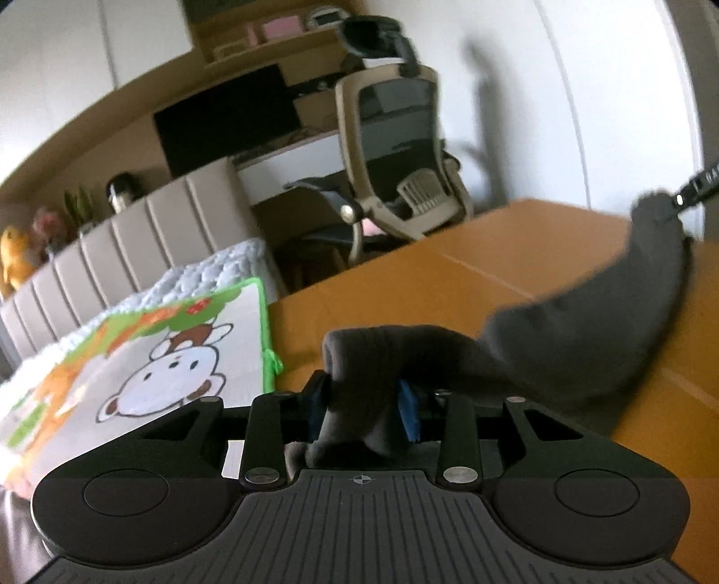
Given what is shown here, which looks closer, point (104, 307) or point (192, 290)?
point (192, 290)

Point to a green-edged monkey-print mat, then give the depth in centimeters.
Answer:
[148,364], 44.5 centimeters

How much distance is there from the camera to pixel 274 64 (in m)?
1.428

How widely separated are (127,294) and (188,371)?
1.066 meters

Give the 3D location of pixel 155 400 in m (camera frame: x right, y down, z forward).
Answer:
(-0.248, 0.124, 0.337)

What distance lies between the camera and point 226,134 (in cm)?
144.2

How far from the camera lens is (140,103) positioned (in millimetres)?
1194

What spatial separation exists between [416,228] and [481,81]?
656 millimetres

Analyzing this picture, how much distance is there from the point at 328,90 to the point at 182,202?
106.9 cm

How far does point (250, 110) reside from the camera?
1448mm

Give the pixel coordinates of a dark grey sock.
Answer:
(579, 341)

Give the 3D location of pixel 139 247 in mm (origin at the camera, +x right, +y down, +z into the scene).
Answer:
(-883, -199, 1118)

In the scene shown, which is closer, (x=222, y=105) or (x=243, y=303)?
(x=243, y=303)

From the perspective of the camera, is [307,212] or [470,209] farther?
[307,212]

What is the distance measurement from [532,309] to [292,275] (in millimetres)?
1535

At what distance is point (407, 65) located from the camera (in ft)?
2.513

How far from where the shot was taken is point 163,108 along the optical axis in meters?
1.339

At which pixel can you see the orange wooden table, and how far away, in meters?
(404, 287), 0.423 meters

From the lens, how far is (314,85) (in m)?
1.593

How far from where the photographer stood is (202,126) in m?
1.395
